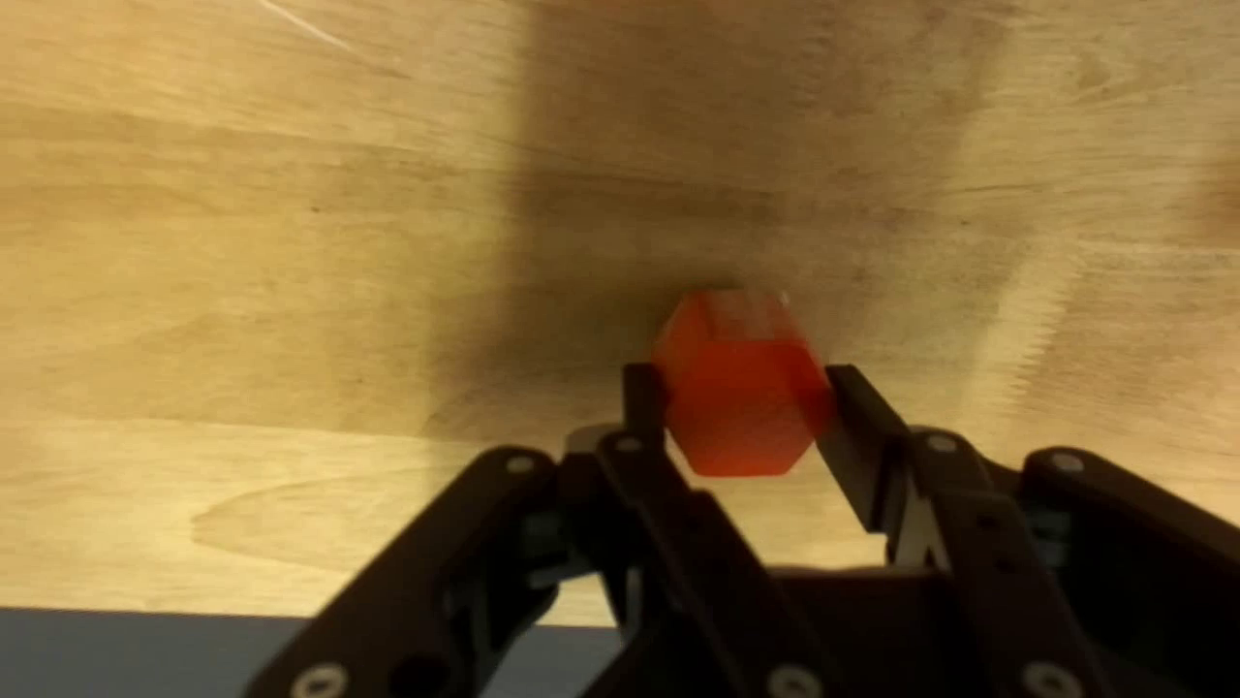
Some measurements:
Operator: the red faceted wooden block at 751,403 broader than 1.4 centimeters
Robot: yes
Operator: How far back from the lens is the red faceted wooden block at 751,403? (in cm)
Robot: 14.8
